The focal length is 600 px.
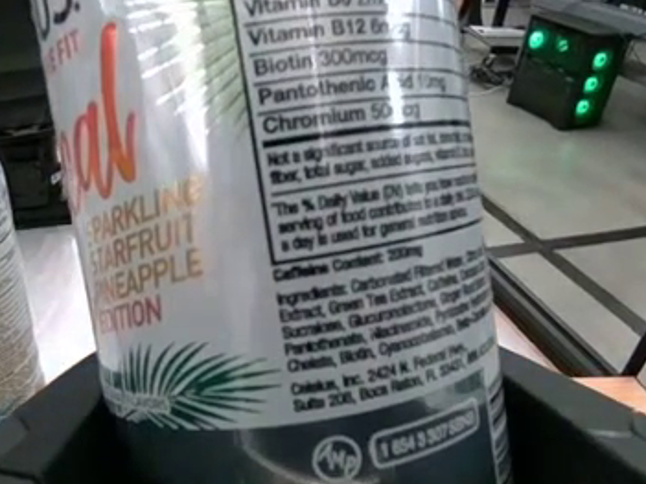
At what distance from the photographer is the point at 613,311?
6.105ft

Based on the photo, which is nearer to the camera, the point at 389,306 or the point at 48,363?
the point at 389,306

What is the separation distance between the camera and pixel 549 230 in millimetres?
2267

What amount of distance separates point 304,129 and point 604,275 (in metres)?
2.178

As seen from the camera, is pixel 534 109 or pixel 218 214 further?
pixel 534 109

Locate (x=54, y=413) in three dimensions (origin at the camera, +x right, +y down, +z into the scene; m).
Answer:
(-0.034, 0.022, 0.070)

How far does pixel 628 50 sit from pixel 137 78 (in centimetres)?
402.0

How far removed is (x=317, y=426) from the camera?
0.207ft

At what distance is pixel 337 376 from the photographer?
0.209 ft

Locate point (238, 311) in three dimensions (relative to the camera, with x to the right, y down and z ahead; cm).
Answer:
(-0.9, 0.8, 6.3)

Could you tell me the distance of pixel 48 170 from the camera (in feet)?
1.700

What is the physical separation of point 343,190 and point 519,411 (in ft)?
0.144

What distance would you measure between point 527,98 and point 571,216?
4.266 feet

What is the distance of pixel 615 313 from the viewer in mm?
1852

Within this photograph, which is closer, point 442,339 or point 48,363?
point 442,339

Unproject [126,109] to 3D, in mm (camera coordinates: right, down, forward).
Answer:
(-22, -15, 65)

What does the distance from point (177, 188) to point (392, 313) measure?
2.7cm

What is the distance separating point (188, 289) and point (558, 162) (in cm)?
298.7

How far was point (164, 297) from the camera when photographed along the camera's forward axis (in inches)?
2.56

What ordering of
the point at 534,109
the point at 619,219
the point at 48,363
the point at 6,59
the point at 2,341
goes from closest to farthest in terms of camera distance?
the point at 2,341 → the point at 48,363 → the point at 6,59 → the point at 619,219 → the point at 534,109

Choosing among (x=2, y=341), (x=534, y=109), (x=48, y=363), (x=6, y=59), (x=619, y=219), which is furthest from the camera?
(x=534, y=109)

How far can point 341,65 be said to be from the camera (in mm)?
66

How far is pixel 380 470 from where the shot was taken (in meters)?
0.064
